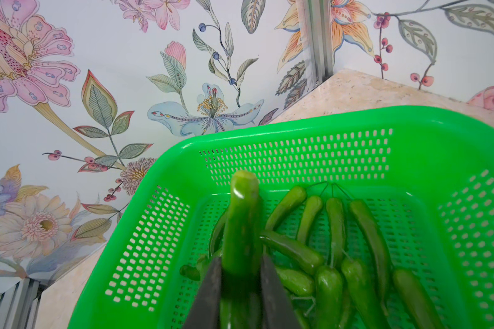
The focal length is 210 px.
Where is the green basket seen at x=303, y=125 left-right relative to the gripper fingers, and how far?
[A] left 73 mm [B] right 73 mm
[B]
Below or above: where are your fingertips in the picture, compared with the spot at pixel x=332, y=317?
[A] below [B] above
[B]
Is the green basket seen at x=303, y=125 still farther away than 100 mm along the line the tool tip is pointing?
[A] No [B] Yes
[B]
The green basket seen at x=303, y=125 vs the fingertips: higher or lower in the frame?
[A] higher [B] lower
[A]
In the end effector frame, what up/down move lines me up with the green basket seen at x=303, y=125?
Up 5 mm
